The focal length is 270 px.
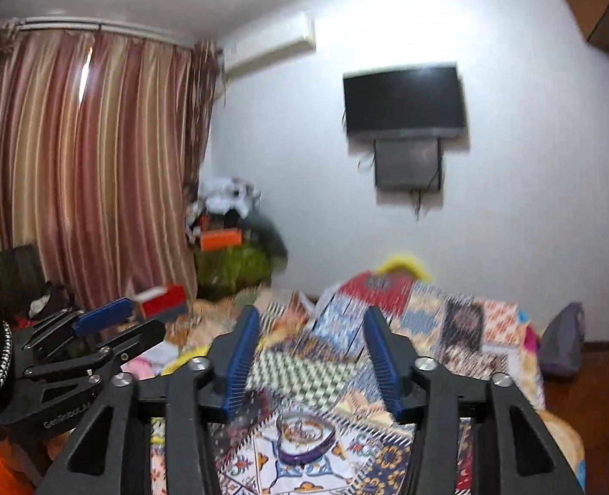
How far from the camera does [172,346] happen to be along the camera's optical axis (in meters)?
0.861

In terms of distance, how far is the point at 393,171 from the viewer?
1432 millimetres

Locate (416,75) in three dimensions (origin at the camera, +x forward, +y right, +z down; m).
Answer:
(1.210, 0.645, -0.992)

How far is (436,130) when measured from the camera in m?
1.242

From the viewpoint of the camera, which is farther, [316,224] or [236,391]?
[316,224]

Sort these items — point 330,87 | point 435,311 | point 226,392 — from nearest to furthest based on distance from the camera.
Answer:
1. point 226,392
2. point 435,311
3. point 330,87

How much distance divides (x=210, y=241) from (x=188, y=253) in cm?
34.6

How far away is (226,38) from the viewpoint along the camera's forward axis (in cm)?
188.3

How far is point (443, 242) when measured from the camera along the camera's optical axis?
4.679ft

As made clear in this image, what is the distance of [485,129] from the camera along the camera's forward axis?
1.136 metres

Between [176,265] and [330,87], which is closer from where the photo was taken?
[330,87]

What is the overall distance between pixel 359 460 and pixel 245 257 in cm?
161.8

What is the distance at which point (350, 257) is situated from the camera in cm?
177.9

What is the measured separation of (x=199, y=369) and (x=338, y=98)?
1827mm

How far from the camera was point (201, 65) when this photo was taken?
1.844m

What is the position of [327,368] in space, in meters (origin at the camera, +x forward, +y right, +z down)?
(0.531, 0.049, 0.261)

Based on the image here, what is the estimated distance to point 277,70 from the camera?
1753 mm

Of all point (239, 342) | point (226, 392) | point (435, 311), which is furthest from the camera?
point (435, 311)

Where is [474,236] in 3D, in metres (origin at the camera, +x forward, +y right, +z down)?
(1.313, 0.980, -0.062)

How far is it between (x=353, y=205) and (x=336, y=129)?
523 mm

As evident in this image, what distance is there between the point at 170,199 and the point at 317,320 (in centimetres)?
159.2

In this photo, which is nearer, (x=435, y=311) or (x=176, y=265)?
(x=435, y=311)

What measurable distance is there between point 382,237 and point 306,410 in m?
1.342
